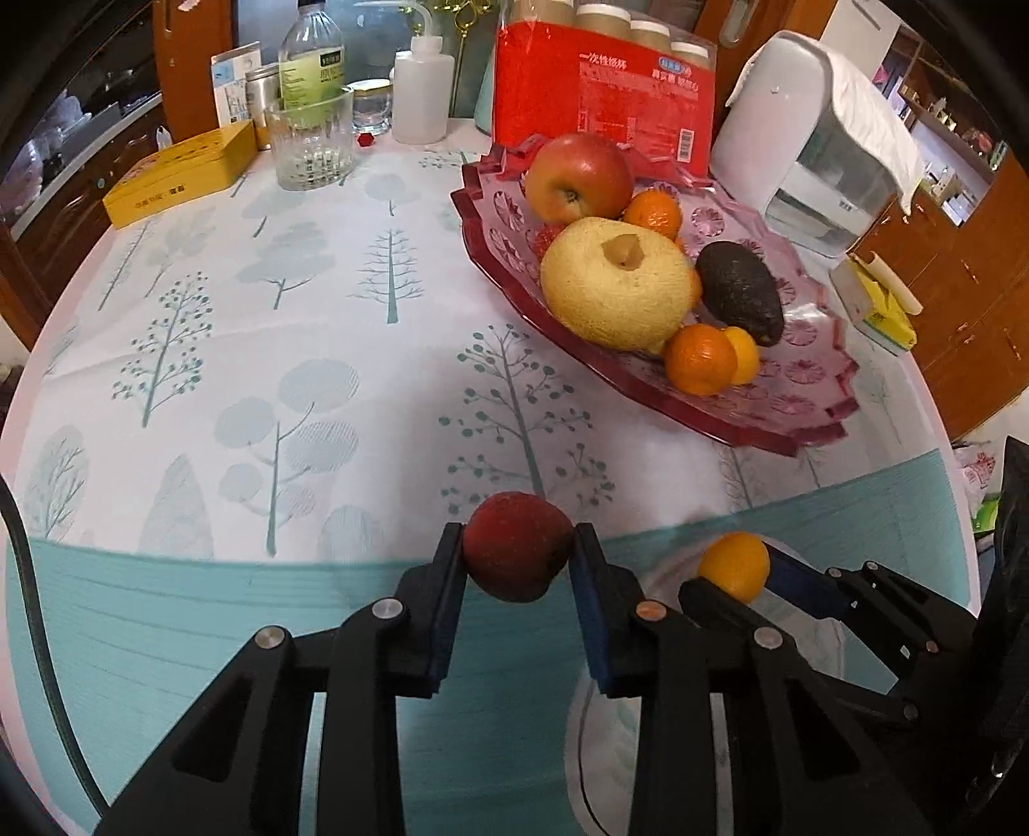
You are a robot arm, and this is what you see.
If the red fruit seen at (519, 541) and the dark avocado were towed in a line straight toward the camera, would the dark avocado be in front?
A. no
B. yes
A
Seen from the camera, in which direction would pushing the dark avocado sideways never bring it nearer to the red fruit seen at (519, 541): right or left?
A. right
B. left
A
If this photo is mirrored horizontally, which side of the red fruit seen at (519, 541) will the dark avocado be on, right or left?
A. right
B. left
B
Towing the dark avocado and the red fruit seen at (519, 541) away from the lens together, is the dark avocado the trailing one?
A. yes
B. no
B
